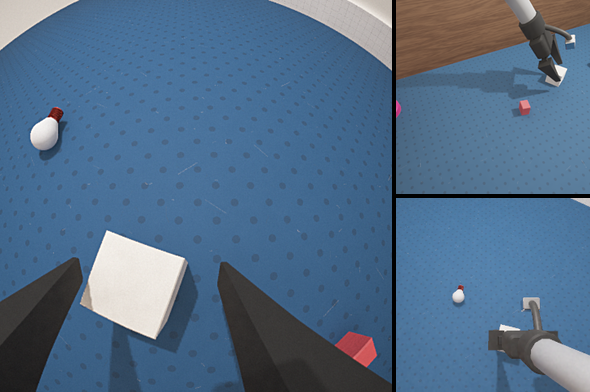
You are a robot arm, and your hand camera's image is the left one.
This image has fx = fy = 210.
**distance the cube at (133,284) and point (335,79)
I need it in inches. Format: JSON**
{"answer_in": 14.7}

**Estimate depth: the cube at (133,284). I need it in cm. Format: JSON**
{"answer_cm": 10.1}

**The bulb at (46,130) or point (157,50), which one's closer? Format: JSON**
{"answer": "bulb at (46,130)"}

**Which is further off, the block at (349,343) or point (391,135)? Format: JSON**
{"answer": "point (391,135)"}

